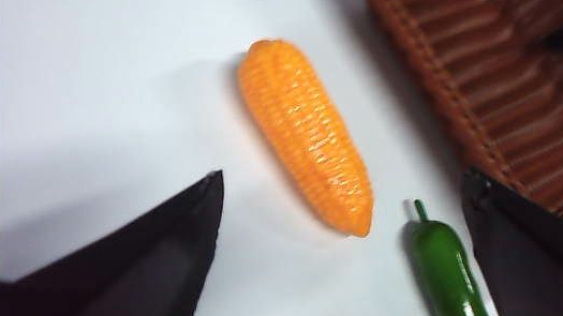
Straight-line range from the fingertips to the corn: 6.5 inches.
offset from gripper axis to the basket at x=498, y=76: Right by 5.4 inches, down by 2.9 inches.
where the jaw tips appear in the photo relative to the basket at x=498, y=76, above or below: Below.
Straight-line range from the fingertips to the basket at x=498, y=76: 13.5 inches.
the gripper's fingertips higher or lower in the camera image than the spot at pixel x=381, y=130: Lower.
